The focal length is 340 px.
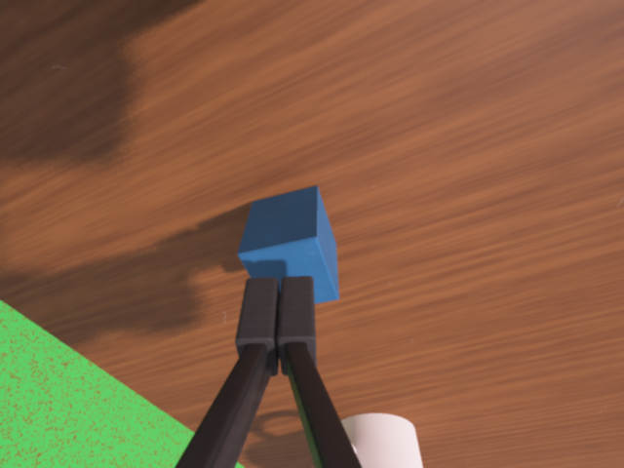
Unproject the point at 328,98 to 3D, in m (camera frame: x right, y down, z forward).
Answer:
(0.006, -0.049, 0.123)

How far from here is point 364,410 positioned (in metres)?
0.263

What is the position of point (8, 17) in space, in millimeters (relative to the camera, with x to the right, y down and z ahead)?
(-97, -70, 110)

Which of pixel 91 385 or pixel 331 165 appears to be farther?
pixel 91 385

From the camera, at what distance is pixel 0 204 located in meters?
0.153

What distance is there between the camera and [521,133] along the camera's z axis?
0.424ft

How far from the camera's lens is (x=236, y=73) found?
119 millimetres

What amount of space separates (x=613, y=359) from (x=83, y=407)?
66.6 centimetres

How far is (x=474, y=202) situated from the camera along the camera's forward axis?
0.148 meters

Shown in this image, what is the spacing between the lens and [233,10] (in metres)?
0.107

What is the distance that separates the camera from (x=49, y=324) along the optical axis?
0.205 metres

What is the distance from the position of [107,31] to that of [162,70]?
1.9 centimetres

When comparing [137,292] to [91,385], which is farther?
[91,385]

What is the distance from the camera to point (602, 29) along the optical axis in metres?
0.109

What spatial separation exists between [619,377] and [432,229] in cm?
19.3

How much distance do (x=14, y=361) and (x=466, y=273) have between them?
1.953 ft

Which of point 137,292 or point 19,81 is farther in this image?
point 137,292
